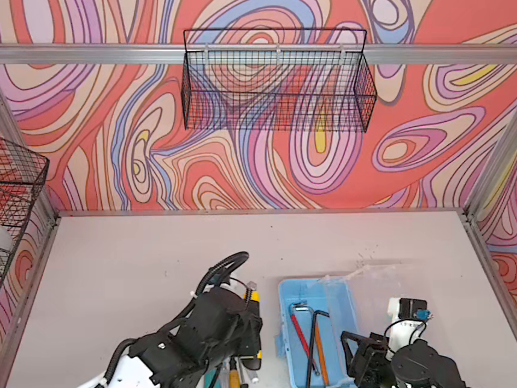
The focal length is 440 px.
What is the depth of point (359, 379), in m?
0.64
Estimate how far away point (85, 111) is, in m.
1.04
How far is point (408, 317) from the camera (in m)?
0.62
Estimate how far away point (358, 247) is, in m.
1.16
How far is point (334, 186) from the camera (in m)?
1.23
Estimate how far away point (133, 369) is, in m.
0.53
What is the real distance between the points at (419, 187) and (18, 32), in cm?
104.6
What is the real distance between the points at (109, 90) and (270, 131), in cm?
39.0
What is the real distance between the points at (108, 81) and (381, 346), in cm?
80.6
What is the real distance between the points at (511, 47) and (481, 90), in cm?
10.8
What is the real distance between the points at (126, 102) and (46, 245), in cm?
46.7
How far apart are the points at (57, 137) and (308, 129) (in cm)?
62.3
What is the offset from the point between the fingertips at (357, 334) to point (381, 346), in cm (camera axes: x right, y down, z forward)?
1.3, 0.0, -9.1
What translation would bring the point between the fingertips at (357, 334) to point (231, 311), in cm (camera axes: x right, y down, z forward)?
-20.5, -5.7, -14.4
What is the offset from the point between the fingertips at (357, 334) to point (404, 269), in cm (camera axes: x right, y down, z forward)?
16.6, -10.1, 23.6
